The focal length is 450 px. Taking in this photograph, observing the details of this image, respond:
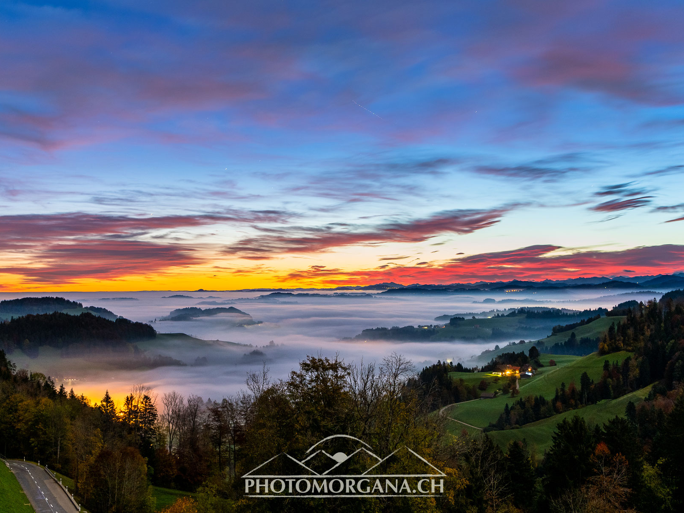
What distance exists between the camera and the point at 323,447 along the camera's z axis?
74.6 ft

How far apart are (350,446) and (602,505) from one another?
19.2 metres

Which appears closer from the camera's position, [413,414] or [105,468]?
[413,414]

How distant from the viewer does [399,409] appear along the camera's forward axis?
2426cm

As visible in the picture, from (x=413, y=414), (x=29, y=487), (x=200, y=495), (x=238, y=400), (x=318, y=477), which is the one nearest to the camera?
(x=318, y=477)

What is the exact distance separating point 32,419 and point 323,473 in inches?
2365

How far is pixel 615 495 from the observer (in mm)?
32886

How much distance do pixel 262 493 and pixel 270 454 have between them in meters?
1.95

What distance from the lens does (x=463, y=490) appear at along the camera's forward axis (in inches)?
1306

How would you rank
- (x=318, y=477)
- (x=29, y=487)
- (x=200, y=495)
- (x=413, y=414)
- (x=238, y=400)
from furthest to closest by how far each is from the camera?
(x=238, y=400) > (x=29, y=487) > (x=200, y=495) > (x=413, y=414) > (x=318, y=477)

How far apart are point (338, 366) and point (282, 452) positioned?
5.22 m

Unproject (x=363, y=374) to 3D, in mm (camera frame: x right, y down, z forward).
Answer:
(1663, 9100, 34387)

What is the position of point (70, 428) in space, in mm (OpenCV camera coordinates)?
(-38098, 24418, 63640)

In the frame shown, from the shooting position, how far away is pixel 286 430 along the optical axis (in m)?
23.4

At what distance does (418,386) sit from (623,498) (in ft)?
51.6

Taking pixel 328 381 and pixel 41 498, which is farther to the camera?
pixel 41 498

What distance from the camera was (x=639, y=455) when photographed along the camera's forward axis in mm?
44254

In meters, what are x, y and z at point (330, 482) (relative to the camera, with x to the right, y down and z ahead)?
(-0.57, 11.03, 21.85)

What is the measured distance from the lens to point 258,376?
4931cm

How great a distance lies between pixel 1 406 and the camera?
214 ft

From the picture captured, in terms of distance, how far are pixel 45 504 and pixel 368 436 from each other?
3497 centimetres

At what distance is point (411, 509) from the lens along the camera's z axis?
70.4ft

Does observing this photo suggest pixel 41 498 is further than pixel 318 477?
Yes
